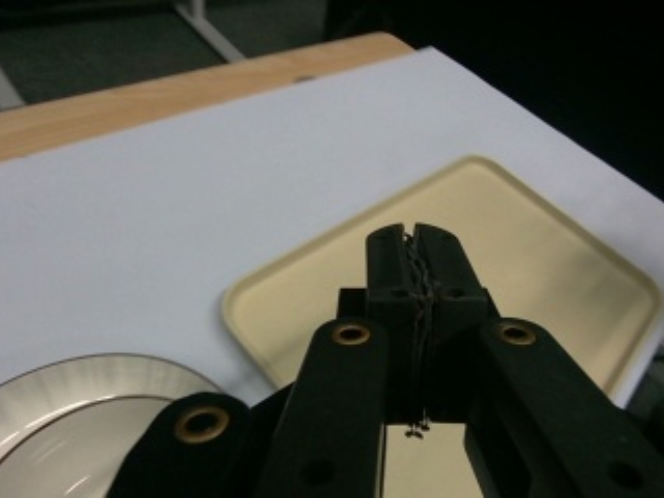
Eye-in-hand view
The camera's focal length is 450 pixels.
Q: Depth of point (355, 243) minus depth of point (216, 368)?
A: From the camera, point (355, 243) is more distant than point (216, 368) by 0.099 m.
Q: what depth is point (233, 175) at
A: From the viewpoint of this photo, point (233, 175) is 0.450 m away.
Q: How far does point (293, 283) sit from point (233, 175)?
A: From point (233, 175) to point (293, 283) it is 0.140 m.
Q: From where this photo was taken, how far away is point (449, 472)?
A: The distance between the camera and point (449, 472) comes out to 0.301 m.
Q: Measure how much further back point (586, 98) is relative to point (125, 183).
A: Point (586, 98) is more remote from the camera than point (125, 183) by 0.623 m.
Q: Looking at this photo, what's the depth of point (293, 283)?
A: The distance between the lens and point (293, 283) is 0.378 m.
Q: Distance, point (586, 98) to point (125, 183)?
A: The Euclidean distance from point (586, 98) to point (125, 183) measures 1.056 m.
